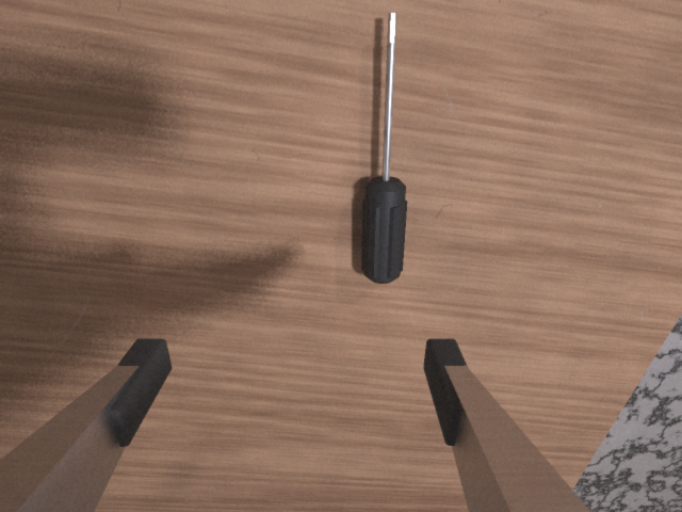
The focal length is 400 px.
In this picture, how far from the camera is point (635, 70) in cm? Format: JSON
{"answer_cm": 17.3}
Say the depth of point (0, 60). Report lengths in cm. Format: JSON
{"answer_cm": 16.0}
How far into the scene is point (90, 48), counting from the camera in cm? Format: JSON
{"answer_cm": 16.0}
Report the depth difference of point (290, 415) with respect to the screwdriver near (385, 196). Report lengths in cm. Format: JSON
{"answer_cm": 8.1}
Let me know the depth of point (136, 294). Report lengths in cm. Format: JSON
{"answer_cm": 21.1}
